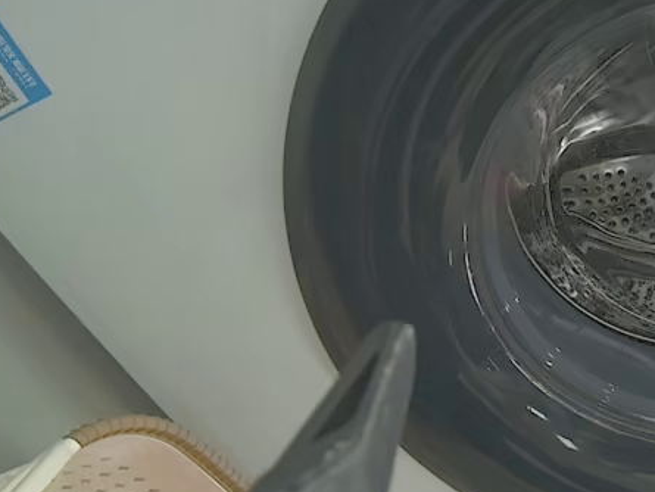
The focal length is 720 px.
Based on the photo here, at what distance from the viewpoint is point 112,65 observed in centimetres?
47.0

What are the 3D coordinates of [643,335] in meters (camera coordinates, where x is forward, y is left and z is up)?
(0.473, -0.219, -0.062)

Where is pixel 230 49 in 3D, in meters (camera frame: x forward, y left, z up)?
(0.436, 0.049, 0.106)

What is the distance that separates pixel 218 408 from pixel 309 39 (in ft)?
0.996

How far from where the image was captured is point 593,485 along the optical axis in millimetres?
474

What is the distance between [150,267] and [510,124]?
0.267m

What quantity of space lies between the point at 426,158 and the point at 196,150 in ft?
0.477

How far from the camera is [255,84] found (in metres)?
0.440

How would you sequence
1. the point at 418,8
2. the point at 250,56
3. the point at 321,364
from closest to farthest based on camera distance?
the point at 418,8 → the point at 250,56 → the point at 321,364

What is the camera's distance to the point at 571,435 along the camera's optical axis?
18.57 inches

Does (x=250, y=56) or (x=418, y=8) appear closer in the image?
(x=418, y=8)

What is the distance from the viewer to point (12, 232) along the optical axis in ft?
1.861

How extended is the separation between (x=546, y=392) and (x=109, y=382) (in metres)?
0.357

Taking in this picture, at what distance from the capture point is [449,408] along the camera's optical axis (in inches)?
18.32

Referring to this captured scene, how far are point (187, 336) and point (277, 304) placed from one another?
0.270ft

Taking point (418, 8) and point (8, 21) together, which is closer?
point (418, 8)

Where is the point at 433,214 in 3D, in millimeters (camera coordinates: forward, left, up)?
(423, -60, 18)

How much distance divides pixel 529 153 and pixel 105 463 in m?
0.325

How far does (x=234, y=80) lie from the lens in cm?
44.5

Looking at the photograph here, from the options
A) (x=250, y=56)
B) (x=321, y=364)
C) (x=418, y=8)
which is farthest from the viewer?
(x=321, y=364)

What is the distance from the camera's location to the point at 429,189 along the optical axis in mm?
417

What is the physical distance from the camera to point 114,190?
1.693 ft
